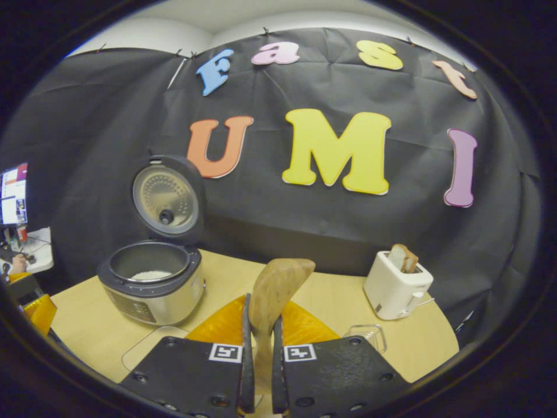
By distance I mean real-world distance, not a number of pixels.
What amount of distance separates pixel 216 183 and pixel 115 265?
0.525 m

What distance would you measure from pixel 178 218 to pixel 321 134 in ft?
1.715

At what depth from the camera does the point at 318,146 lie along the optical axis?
1.947 ft

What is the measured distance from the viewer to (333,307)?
455mm

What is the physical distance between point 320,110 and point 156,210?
0.629 m

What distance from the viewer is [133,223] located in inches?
32.26

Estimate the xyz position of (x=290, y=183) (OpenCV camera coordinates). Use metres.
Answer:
(0.042, -0.101, 0.644)

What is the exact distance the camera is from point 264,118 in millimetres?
649

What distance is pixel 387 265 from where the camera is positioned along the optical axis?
44.6 cm

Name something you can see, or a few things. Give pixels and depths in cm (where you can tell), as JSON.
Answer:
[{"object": "white toaster-like holder", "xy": [395, 288], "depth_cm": 36.4}, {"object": "clear glass dish", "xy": [366, 337]}, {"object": "light wood tabletop", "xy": [342, 301], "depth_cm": 48.5}]

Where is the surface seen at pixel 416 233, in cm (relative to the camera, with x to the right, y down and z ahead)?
(47.5, 7.8, 51.8)

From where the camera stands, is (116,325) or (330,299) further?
(330,299)

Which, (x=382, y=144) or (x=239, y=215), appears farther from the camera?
(x=239, y=215)

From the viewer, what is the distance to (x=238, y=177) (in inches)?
27.78

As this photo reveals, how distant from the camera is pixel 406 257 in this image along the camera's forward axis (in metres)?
0.427

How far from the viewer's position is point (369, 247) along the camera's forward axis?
58.4 centimetres

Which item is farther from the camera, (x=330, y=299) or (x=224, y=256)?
(x=224, y=256)

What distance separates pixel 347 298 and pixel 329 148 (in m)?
0.534
